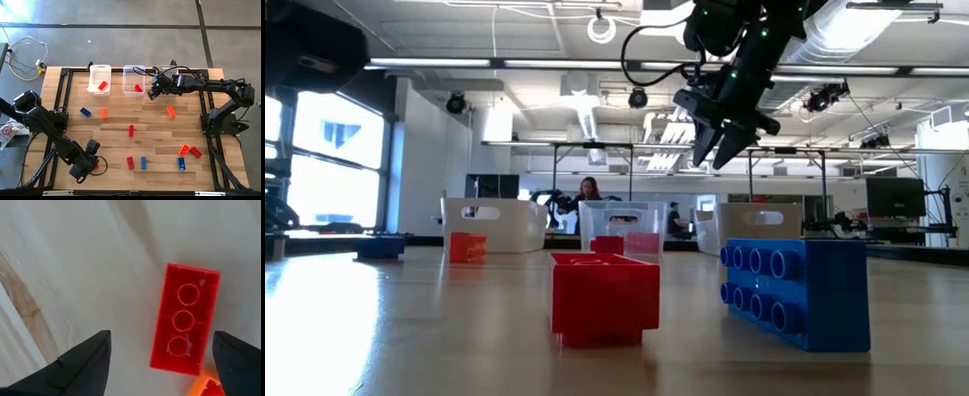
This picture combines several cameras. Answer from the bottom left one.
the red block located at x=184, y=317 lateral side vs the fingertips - Right.
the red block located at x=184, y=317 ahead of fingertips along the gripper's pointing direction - 31 millimeters.
